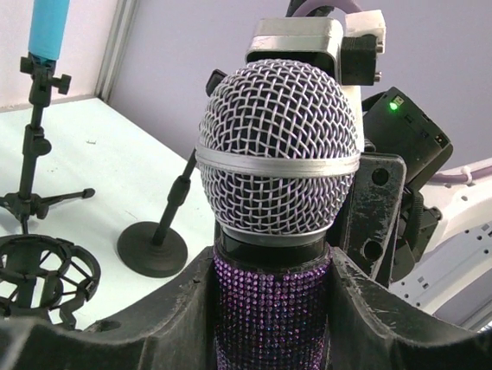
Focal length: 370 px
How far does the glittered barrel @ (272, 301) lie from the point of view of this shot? ~113 mm
